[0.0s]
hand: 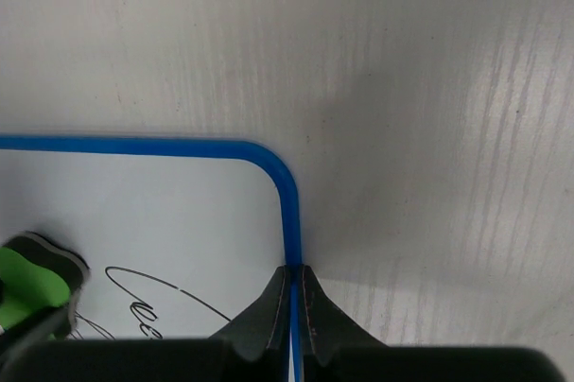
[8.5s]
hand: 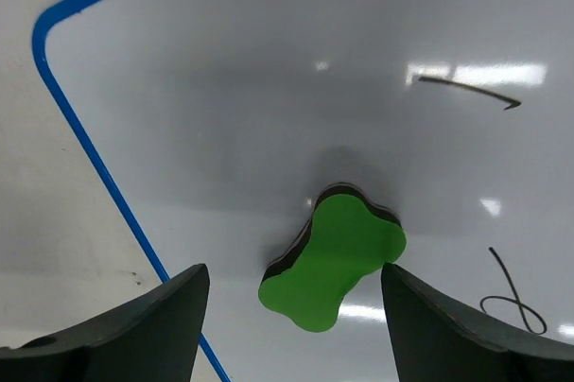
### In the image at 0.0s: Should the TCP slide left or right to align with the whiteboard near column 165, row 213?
It's left for the whiteboard near column 165, row 213.

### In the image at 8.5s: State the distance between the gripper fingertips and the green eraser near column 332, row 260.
It measures 2.2 centimeters.

